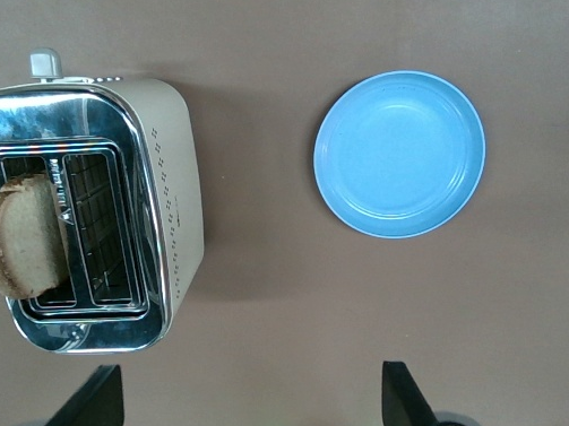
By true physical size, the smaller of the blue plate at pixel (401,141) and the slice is the slice.
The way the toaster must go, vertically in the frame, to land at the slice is down.
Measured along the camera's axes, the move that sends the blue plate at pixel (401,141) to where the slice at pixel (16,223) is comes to 35.1 centimetres to the left, 9.0 centimetres down and 17.7 centimetres back.
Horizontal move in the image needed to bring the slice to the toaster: right.
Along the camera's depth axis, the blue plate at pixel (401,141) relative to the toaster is farther.
